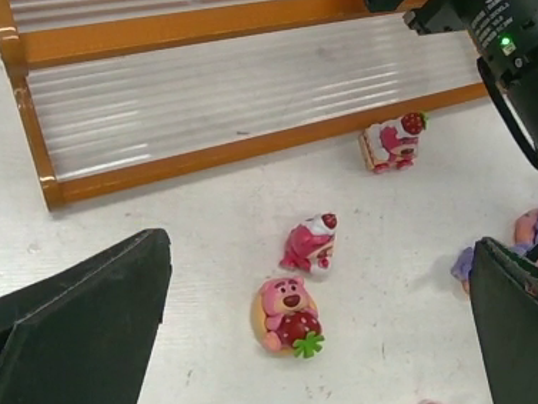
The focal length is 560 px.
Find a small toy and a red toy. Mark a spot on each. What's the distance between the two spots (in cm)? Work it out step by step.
Small toy: at (393, 142), depth ≈ 51.4 cm
Red toy: at (310, 243), depth ≈ 44.4 cm
Gap across the image ≈ 11.2 cm
Depth gap = 51.4 − 44.4 = 7.0 cm
Straight-line distance = √(gap across the image² + depth gap²) = √(11.2² + 7.0²) = 13.2 cm
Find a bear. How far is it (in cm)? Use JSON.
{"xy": [287, 314], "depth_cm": 43.2}
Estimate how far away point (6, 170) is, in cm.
42.7
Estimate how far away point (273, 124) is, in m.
0.524
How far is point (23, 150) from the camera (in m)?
0.436
